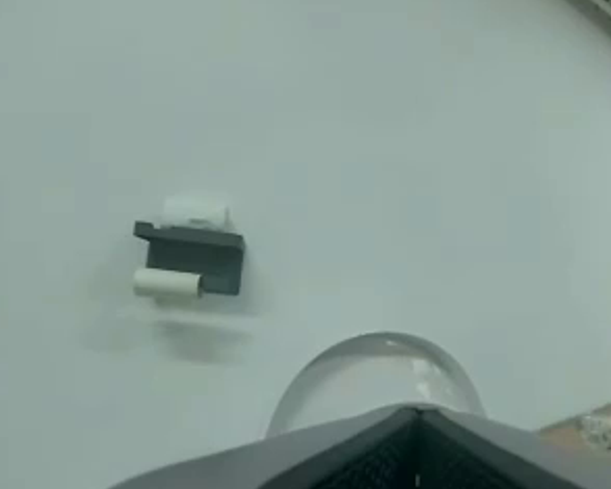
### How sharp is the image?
Soft and slightly blurry

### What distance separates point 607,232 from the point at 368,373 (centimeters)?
roughly 104.5cm

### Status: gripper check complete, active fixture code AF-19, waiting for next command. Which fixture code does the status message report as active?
The active fixture code is AF-19.

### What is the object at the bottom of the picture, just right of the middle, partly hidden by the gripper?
A clear, rounded, see-through object

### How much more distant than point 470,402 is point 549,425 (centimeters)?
About 23.2cm.

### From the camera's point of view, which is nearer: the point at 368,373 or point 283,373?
Closer: the point at 368,373

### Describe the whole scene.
A mostly bare, pale surface fills the view, with a small dark grey piece and white cylinder shapes next to it on the left. A clear rounded object sits near the bottom, partly covered by the dark gripper. Small bits of other things show at the right-hand corners.

